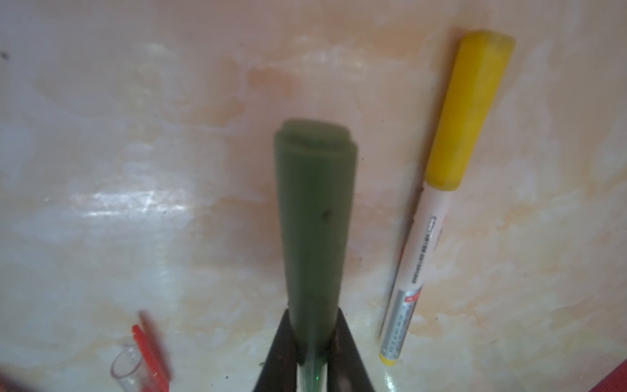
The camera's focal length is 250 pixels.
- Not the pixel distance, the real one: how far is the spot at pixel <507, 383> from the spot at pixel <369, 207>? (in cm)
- Approx. 23.2cm.
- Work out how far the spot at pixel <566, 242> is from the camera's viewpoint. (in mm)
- Approx. 130mm.
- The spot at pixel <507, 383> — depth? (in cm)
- Approx. 21.7cm.
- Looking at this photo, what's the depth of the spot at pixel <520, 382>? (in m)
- Approx. 0.222m.
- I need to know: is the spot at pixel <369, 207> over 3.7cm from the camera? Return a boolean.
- True
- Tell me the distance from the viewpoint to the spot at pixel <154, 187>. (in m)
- Approx. 0.072m.
